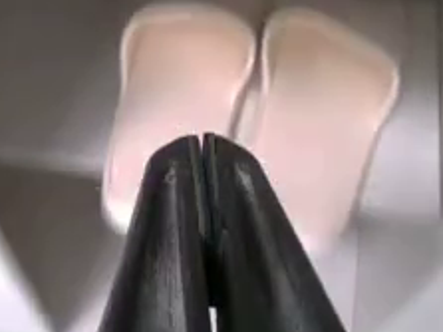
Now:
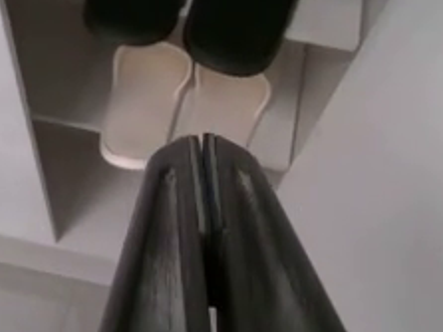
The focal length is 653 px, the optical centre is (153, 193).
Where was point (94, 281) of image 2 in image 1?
out of view
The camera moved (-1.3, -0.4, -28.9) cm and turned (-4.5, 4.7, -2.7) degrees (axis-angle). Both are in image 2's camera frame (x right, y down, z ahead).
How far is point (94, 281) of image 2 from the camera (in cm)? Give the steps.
Match in image 1: out of view, so can't triangulate
Depth ≈ 111.9 cm
